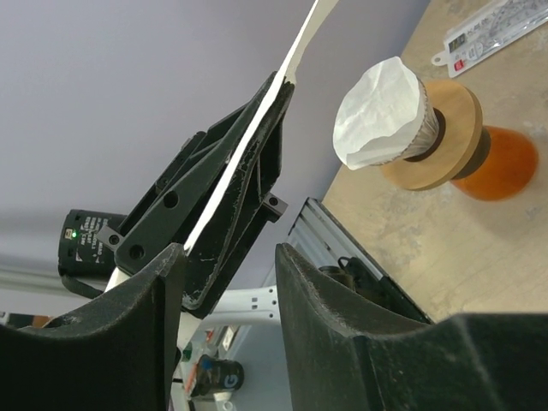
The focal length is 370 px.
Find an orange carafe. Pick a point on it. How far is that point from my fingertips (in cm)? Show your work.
Where the fingertips would meet: at (228, 249), depth ≈ 15.0 cm
Orange carafe: at (499, 179), depth ≈ 42.1 cm
Forward = object depth - fingertip depth = 42.1 - 15.0 = 27.1 cm
Right of the fingertips ≈ 30.7 cm
Down from the fingertips ≈ -5.2 cm
Straight-line distance = sqrt(forward^2 + right^2 + down^2) = sqrt(27.1^2 + 30.7^2 + (-5.2)^2) = 41.3 cm
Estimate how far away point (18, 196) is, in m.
0.630
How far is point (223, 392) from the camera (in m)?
0.891
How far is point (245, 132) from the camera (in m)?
0.180
